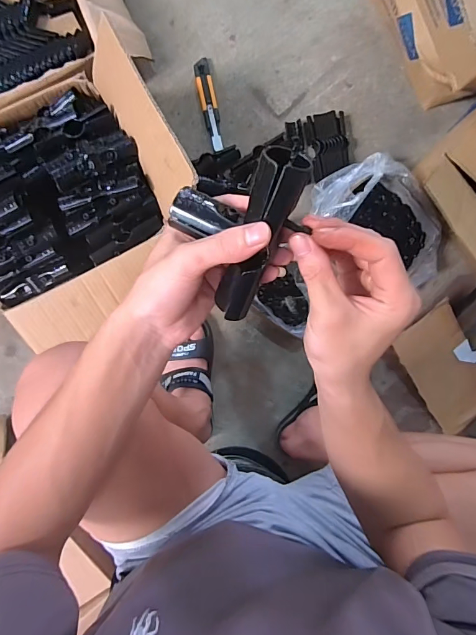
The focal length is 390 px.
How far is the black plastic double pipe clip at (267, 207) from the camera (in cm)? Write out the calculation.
Edges: (291, 149), (235, 320)
Actual size parallel to the image plane ≈ 12.7 cm
Apparent size = √((291 − 235)² + (320 − 149)²) = 180 px
Distance = focal length × actual size ÷ apparent size = 390 × 12.7 ÷ 180 = 27.5 cm
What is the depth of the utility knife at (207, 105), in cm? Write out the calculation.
Edges: (199, 59), (217, 152)
Actual size parallel to the image plane ≈ 19.1 cm
Apparent size = √((217 − 199)² + (152 − 59)²) = 95 px
Distance = focal length × actual size ÷ apparent size = 390 × 19.1 ÷ 95 = 78.4 cm
